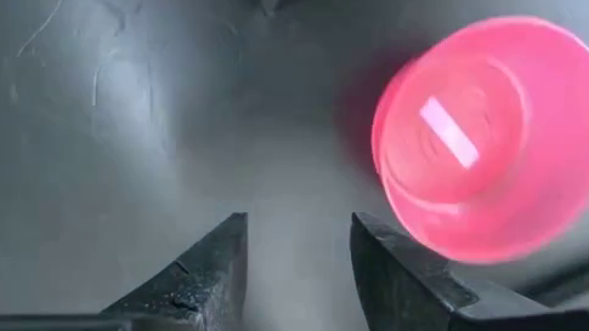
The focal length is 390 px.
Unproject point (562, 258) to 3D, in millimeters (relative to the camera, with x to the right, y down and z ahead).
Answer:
(184, 64, 280)

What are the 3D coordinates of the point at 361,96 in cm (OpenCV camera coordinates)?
(3.8, -4.0, 23.1)

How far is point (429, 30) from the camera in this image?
0.749ft

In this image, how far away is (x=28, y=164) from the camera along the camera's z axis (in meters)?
0.21

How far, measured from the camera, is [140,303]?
0.06 m

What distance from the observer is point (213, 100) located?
0.714 feet

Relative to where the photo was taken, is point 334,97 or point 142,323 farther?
point 334,97

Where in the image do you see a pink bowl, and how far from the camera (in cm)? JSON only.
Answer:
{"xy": [499, 132], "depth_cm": 24.8}

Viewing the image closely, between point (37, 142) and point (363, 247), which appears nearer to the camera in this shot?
point (363, 247)

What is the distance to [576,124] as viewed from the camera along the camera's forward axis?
219 millimetres

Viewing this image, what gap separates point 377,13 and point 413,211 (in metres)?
0.12

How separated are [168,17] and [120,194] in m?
0.10

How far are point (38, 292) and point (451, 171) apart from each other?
262 millimetres

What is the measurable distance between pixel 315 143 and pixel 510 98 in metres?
0.12

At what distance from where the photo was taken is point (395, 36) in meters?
0.23

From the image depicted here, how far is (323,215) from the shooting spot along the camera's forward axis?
0.799ft

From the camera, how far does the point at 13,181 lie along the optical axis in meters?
0.21

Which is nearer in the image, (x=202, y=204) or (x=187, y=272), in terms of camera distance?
(x=187, y=272)
